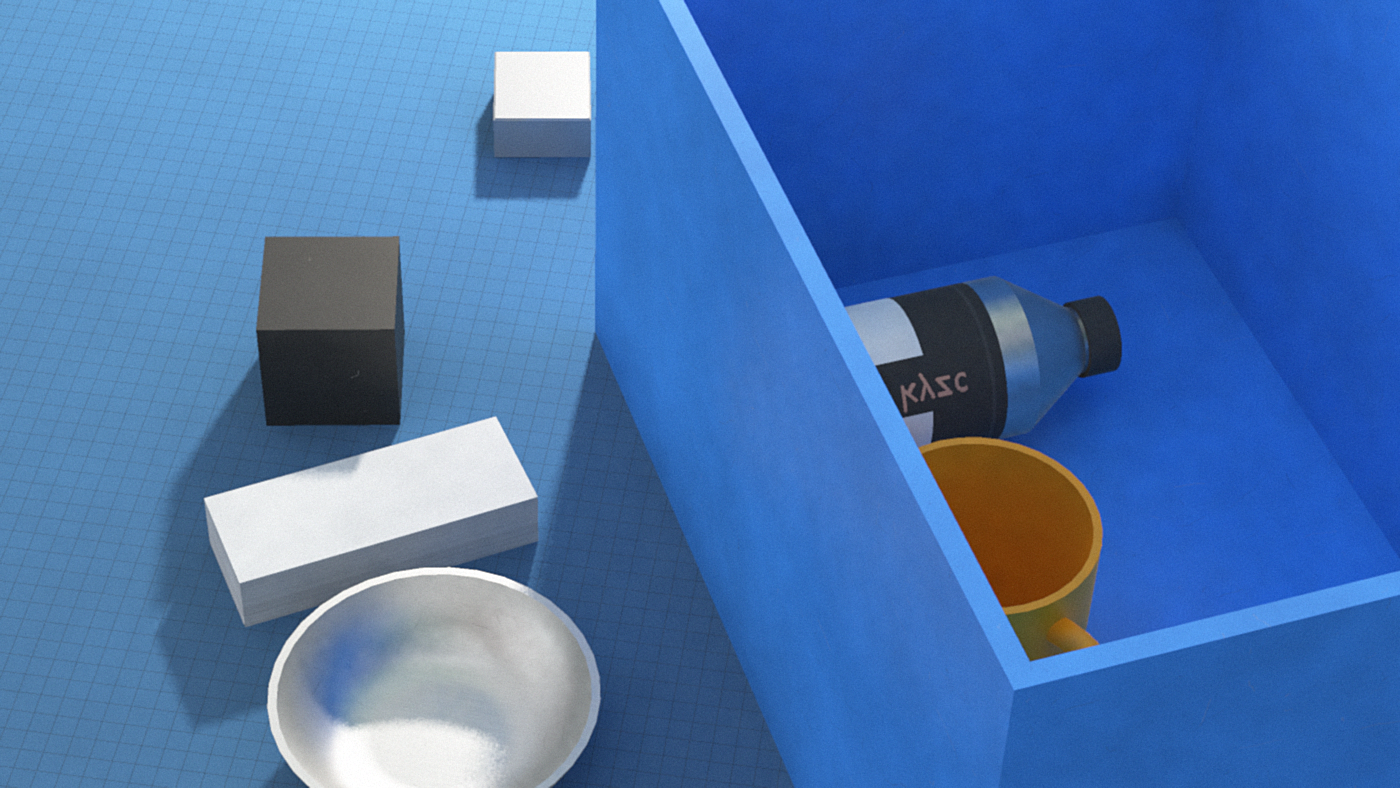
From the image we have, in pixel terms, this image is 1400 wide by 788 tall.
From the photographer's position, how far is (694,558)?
1.122 meters

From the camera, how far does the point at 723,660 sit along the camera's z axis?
108.8cm

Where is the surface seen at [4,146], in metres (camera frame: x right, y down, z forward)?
(-0.295, -0.105, 1.276)

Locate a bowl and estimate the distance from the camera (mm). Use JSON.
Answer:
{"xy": [434, 686], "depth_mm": 1071}

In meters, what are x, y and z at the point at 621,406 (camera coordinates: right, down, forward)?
(-0.031, 0.005, 1.177)

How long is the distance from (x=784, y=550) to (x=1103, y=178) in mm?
305

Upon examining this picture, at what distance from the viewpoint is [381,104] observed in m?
1.302

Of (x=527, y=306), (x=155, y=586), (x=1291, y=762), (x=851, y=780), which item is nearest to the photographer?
(x=1291, y=762)

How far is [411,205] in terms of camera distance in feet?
4.123

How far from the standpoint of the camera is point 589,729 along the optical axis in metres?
1.028

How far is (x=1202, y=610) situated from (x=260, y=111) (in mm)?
466

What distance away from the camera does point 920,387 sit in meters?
1.114

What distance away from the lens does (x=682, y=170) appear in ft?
3.348

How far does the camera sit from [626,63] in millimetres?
1064

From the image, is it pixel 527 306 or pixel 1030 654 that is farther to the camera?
pixel 527 306

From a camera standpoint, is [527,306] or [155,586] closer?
[155,586]

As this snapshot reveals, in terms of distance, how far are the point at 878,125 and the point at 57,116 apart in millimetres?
367

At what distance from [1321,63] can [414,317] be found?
1.214 ft
